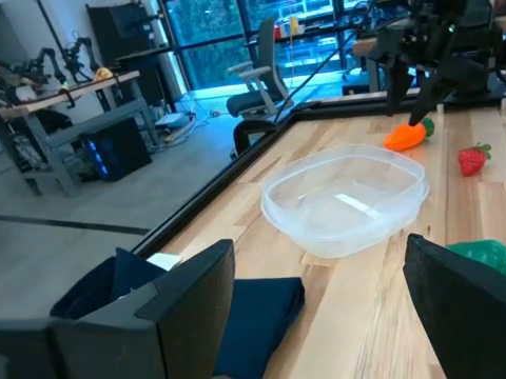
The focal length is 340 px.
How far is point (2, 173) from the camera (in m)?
4.096
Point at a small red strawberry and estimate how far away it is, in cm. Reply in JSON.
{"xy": [472, 157], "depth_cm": 42.3}
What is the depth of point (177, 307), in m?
0.066
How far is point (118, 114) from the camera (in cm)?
333.0
